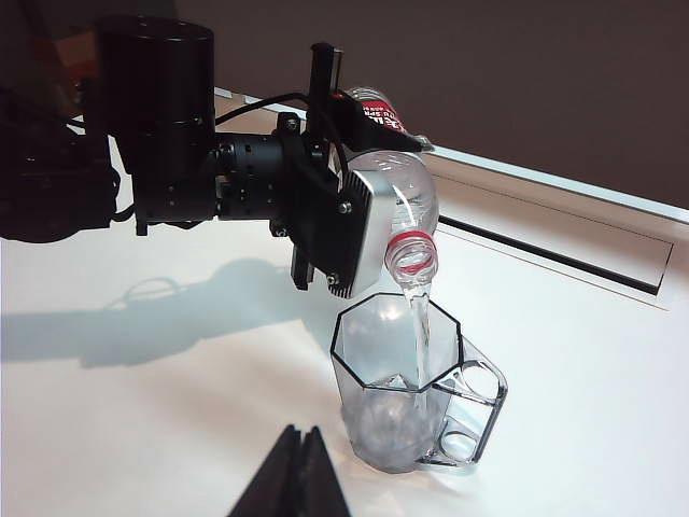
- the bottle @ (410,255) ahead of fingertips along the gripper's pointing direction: 18.3 cm.
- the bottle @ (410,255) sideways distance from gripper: Right by 4.0 cm.
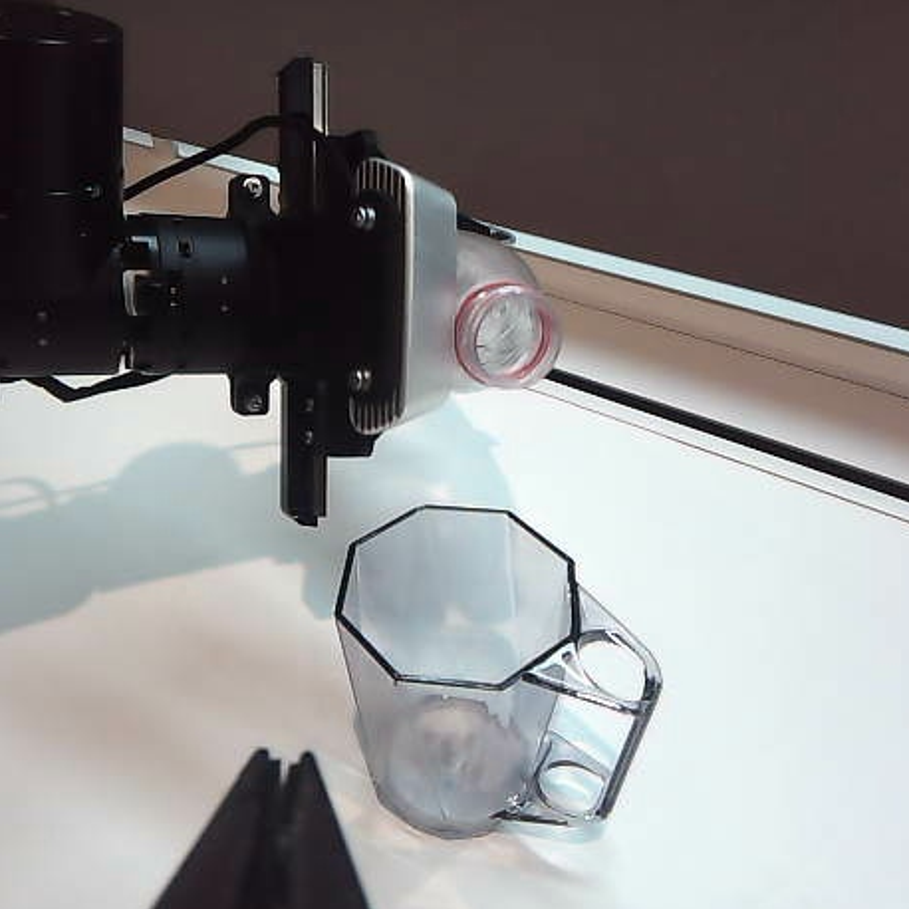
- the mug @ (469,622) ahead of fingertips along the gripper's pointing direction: 20.5 cm.
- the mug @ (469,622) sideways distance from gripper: Right by 4.3 cm.
